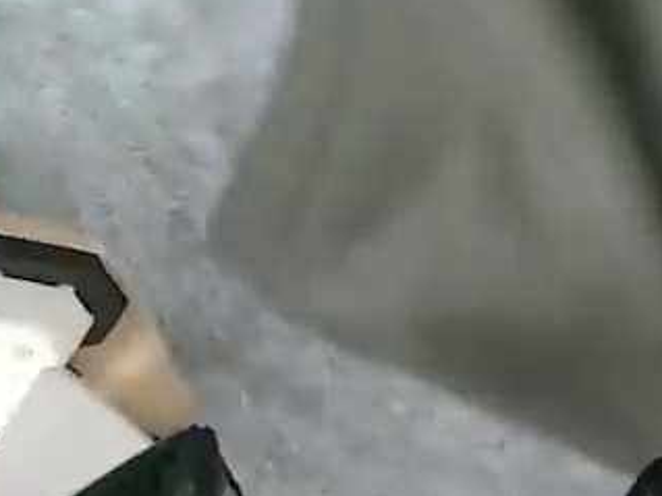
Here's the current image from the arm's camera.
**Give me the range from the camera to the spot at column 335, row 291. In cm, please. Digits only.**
17.5

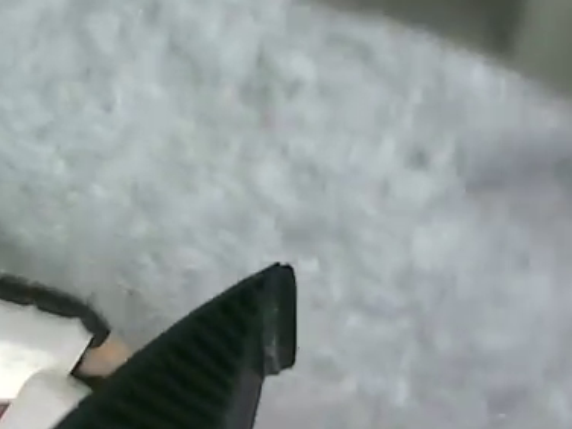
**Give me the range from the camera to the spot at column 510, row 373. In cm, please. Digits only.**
20.4

